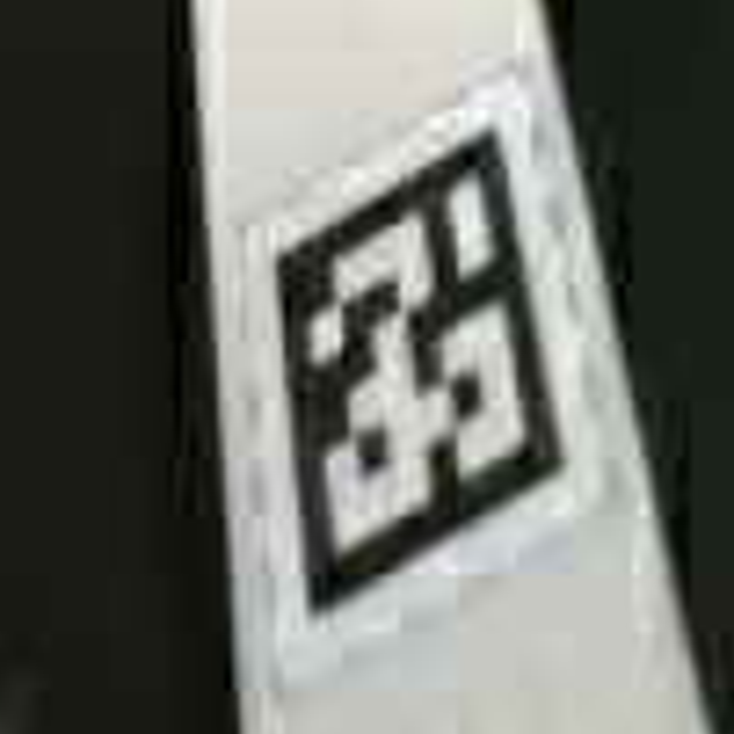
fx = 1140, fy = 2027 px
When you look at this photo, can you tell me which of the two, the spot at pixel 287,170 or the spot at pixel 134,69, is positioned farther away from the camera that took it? The farther one is the spot at pixel 134,69.
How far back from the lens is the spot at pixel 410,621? It's 3.2 inches away.
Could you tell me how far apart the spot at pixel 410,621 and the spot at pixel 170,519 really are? 2.1 inches or so.
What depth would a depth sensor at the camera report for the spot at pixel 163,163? That's 5.8 inches.
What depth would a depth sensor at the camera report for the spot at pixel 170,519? That's 5.1 inches.
